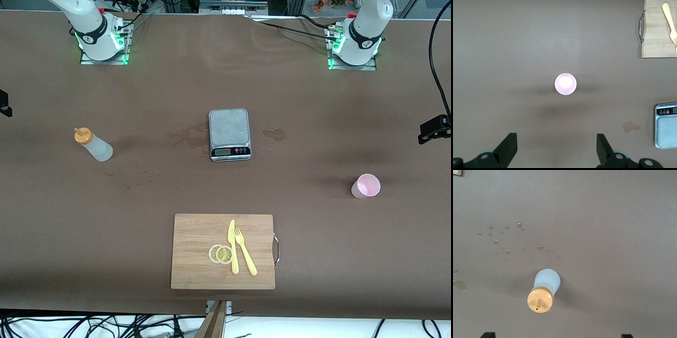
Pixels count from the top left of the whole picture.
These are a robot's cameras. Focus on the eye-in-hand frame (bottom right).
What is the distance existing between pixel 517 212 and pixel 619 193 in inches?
10.84

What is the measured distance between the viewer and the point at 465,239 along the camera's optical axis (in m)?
0.608

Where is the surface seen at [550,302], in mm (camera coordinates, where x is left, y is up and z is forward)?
(29, -103, 450)

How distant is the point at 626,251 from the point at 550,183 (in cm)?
27.4

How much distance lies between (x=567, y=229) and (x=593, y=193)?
116mm

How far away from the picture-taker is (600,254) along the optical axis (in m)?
0.587

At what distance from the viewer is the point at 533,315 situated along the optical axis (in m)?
0.628

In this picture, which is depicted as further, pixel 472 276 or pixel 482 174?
pixel 472 276

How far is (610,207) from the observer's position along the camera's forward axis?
22.31 inches

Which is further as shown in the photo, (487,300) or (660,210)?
(487,300)

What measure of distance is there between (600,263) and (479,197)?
14.62 inches

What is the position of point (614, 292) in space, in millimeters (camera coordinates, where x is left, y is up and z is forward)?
(-139, -109, 600)

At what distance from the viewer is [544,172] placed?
566 mm

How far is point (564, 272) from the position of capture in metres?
0.602

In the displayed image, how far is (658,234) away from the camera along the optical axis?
22.35 inches

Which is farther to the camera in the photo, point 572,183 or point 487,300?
point 487,300

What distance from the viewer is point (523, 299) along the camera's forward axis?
0.623 meters
